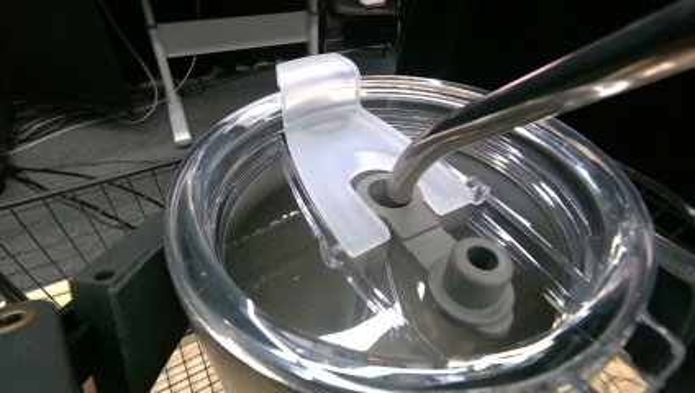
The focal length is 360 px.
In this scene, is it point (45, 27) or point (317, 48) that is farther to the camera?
point (317, 48)

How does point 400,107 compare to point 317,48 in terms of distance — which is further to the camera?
point 317,48

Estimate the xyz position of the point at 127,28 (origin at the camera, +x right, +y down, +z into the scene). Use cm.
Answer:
(-106.7, -81.7, 171.6)

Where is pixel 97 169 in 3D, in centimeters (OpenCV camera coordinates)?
(-102.5, -10.9, 145.4)

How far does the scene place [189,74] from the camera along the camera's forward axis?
207.9 cm

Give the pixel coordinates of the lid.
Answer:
(410, 238)

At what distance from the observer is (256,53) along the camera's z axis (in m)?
2.184

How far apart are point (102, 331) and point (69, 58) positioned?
1.874 meters

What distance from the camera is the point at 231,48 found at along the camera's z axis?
6.152ft

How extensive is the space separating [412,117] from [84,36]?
5.649 ft

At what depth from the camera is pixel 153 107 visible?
1.865 m

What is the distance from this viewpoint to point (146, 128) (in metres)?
1.711

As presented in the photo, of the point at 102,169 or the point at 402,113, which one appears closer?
the point at 402,113

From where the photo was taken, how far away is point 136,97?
1.934 meters

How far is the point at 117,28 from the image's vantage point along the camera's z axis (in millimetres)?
1683

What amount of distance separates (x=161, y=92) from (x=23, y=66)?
1.878 ft

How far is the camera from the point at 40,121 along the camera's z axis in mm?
1691

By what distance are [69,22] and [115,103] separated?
330 mm
